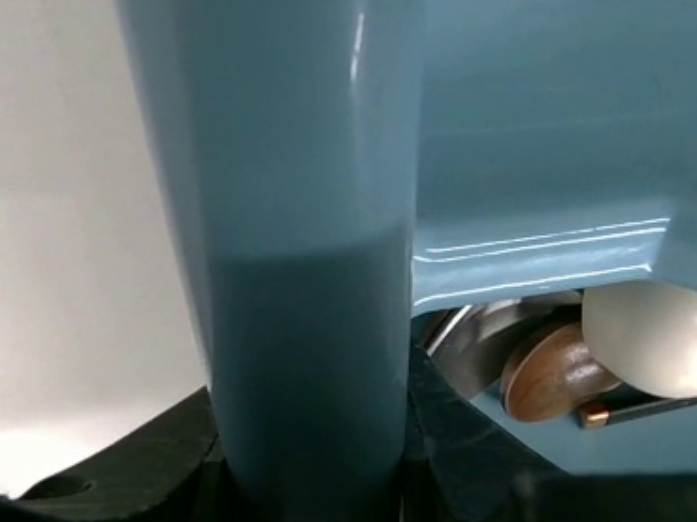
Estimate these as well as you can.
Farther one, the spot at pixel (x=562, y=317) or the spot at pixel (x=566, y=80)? spot at pixel (x=562, y=317)
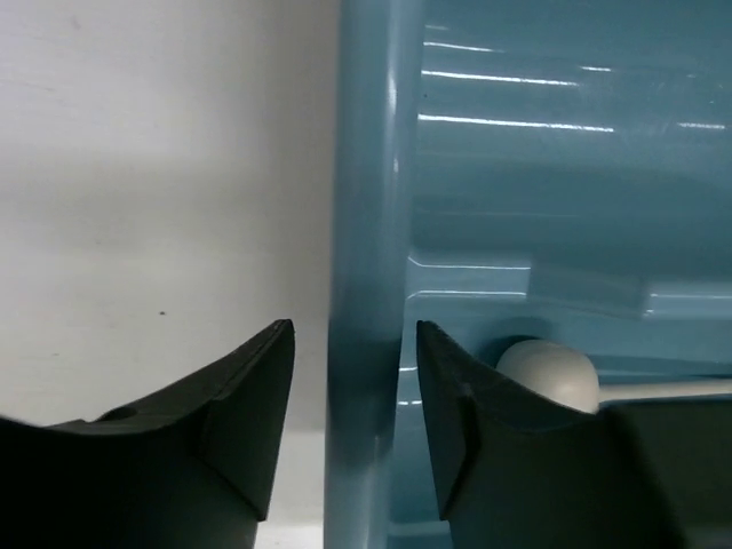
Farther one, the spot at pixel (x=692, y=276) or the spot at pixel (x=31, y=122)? spot at pixel (x=692, y=276)
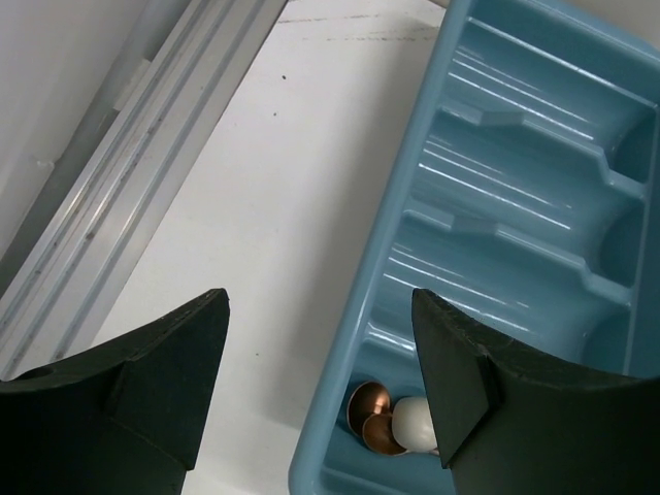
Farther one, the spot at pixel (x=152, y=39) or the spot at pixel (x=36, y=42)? spot at pixel (x=152, y=39)
